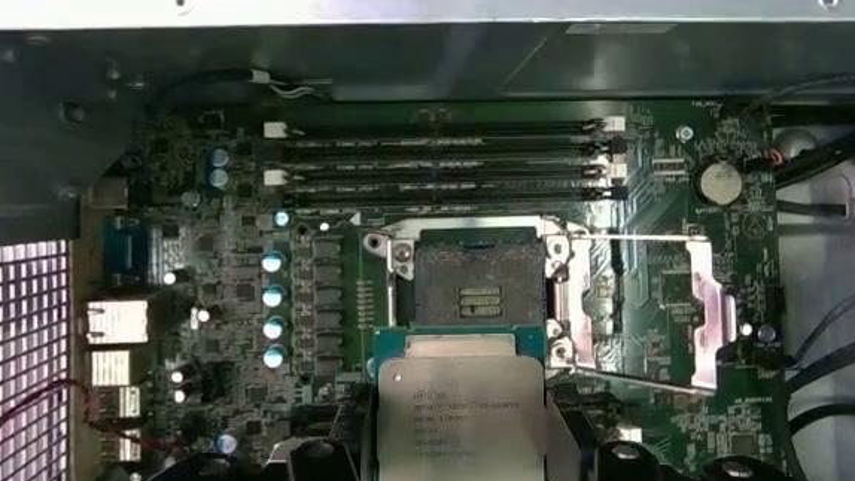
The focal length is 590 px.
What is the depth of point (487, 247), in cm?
26.7
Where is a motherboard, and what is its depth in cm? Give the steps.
Location: (286, 234)
Edges: (106, 286), (779, 286)
Size in the image = 779 − 106 = 673 px
Physical size ≈ 30.0 cm
Distance from the camera = focal length × physical size / size in the image = 590 × 30.0 / 673 = 26.3 cm
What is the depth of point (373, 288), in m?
0.265
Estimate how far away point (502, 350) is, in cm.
15.2
